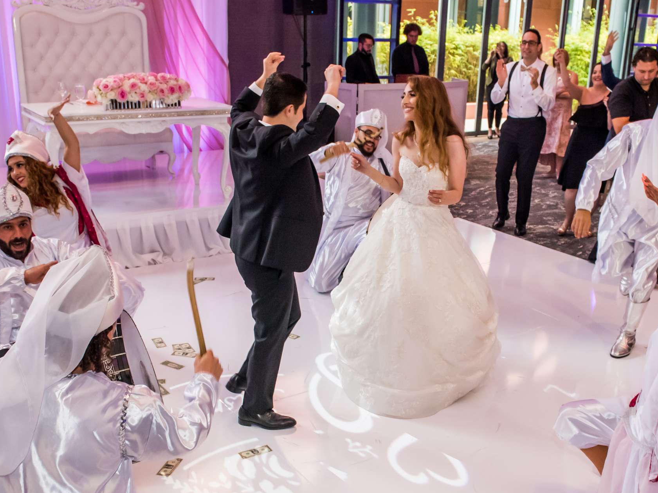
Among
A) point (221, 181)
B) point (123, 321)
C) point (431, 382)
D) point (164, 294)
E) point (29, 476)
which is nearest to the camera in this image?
point (29, 476)

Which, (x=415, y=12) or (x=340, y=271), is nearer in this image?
(x=340, y=271)

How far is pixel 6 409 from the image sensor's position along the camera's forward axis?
1530 mm

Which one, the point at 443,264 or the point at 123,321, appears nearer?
the point at 123,321

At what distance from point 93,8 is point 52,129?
2.18 metres

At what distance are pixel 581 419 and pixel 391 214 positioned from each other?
145cm

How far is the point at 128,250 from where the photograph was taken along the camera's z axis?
16.4ft

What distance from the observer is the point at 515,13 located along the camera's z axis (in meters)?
11.0

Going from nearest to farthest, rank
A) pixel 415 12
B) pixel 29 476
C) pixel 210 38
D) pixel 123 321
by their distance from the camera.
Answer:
pixel 29 476 → pixel 123 321 → pixel 210 38 → pixel 415 12

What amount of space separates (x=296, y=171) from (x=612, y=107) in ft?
9.94

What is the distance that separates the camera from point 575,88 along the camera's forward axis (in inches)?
226

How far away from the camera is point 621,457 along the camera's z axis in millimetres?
2189

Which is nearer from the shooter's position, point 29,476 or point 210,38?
point 29,476

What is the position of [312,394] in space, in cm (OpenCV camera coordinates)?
(-7, 69, 328)

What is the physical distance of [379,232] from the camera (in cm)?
344

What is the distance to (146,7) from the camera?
6.83m

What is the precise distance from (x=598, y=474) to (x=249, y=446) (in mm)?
1389

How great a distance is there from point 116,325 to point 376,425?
4.08 feet

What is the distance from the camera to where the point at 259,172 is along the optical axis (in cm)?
266

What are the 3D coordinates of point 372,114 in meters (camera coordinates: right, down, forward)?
(0.28, -0.83, 4.42)

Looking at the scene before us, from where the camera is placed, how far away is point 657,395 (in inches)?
75.8

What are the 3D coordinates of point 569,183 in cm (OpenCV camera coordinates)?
(200, -53, 572)

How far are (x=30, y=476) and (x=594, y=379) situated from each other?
274 cm
